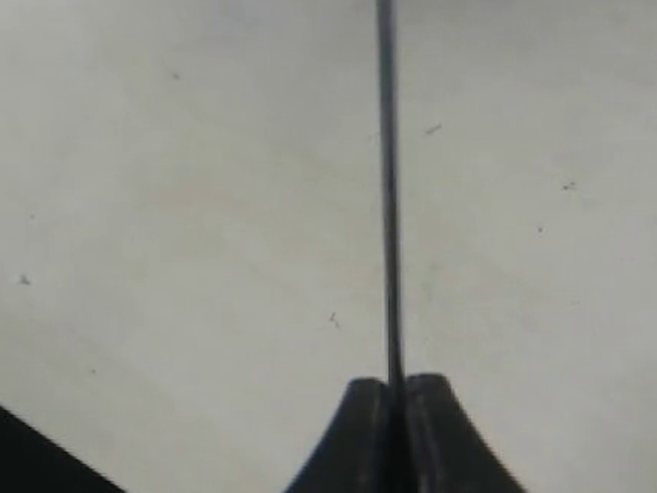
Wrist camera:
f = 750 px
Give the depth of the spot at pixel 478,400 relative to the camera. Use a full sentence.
In this image, the depth of the spot at pixel 478,400 is roughly 219 mm.

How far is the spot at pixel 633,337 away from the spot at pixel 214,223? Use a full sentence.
In the real scene, the spot at pixel 633,337 and the spot at pixel 214,223 are separated by 126 mm, point to point.

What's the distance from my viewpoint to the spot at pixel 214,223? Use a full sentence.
The range from the camera to the spot at pixel 214,223 is 233 mm.

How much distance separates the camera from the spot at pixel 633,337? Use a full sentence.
Seen from the camera, the spot at pixel 633,337 lies at a depth of 200 mm.

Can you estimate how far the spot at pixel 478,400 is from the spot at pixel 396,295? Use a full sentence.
The direct distance between the spot at pixel 396,295 and the spot at pixel 478,400 works out to 39 mm.

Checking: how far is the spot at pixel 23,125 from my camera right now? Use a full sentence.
From the lens, the spot at pixel 23,125 is about 247 mm away.

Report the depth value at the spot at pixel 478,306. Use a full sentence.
The distance between the lens and the spot at pixel 478,306 is 212 mm.

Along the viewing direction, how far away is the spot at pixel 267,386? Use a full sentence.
From the viewpoint of this photo, the spot at pixel 267,386 is 242 mm away.

